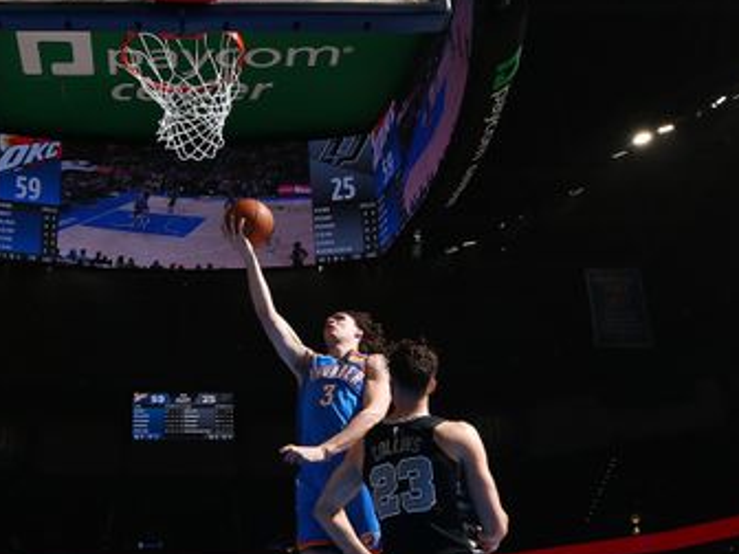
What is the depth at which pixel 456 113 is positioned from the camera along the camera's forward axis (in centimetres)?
1135

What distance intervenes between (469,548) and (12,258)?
9.83 metres

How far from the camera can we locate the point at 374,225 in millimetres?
13926

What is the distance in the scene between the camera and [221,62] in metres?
10.9

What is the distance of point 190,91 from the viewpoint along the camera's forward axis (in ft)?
34.8

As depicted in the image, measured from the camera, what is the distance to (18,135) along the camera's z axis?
12.9m

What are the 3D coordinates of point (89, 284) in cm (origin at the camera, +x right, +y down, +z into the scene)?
(-696, 17, 2782)

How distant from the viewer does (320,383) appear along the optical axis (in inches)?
250

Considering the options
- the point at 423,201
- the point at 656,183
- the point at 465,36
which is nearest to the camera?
the point at 465,36

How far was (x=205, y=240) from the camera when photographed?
46.7 feet

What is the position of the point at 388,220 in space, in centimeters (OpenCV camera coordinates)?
(18, -65, 1361)

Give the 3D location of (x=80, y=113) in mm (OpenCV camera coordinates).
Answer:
(-3172, -1814, 12332)

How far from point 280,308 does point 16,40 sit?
1734 cm

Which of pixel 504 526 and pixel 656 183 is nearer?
pixel 504 526

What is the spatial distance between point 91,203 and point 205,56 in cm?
355

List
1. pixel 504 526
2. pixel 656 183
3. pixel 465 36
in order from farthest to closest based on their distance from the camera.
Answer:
1. pixel 656 183
2. pixel 465 36
3. pixel 504 526

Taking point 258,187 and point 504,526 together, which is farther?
point 258,187

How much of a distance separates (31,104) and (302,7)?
6590 mm

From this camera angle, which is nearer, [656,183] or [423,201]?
[423,201]

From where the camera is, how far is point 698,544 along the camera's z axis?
93.3ft

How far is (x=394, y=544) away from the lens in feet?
15.7

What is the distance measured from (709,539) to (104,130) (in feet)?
67.2

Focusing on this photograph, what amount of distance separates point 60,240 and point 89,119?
1831 millimetres
